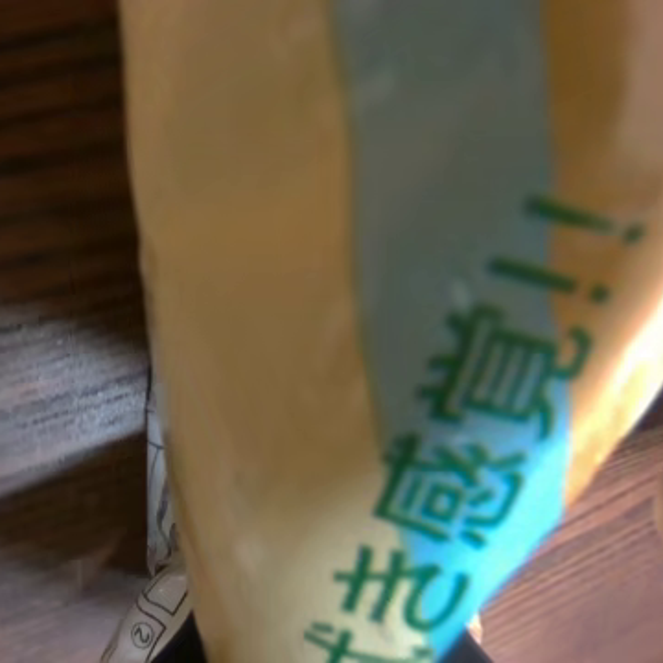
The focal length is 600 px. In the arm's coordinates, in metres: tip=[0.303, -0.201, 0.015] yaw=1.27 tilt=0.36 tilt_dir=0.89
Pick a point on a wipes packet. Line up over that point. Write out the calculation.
Wipes packet: pixel (470, 190)
Going straight down, the gripper lands at: (258, 438)
Error right in the image ≈ 0.010 m
Error up in the image ≈ 0.064 m
Image right, in the arm's axes = (cos(yaw), sin(yaw)) = (cos(1.27), sin(1.27)) = (0.296, 0.955)
Image up, in the arm's axes = (-sin(yaw), cos(yaw)) = (-0.955, 0.296)
Move = error right × image right + error up × image up = 0.010 × (0.296, 0.955) + 0.064 × (-0.955, 0.296) = (-0.058, 0.028) m
Target = tip + move = (0.303, -0.201) + (-0.058, 0.028) = (0.245, -0.173) m
Length of the move = √((-0.058)² + 0.028²) = 0.064 m
Lined up before moving (within 0.02 m)? 0.064 ≥ 0.02, so no
